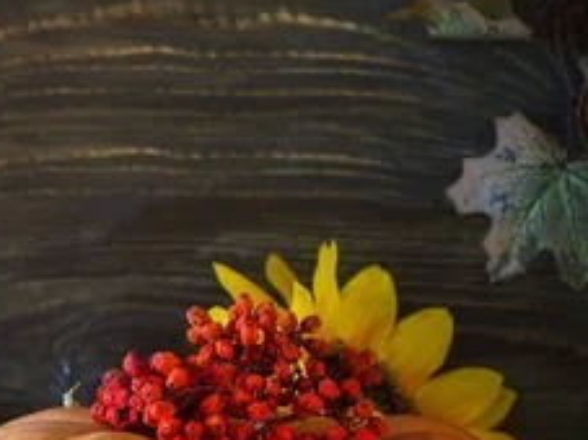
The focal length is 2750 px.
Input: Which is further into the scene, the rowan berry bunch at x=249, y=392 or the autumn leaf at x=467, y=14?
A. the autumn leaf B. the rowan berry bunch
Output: A. the autumn leaf
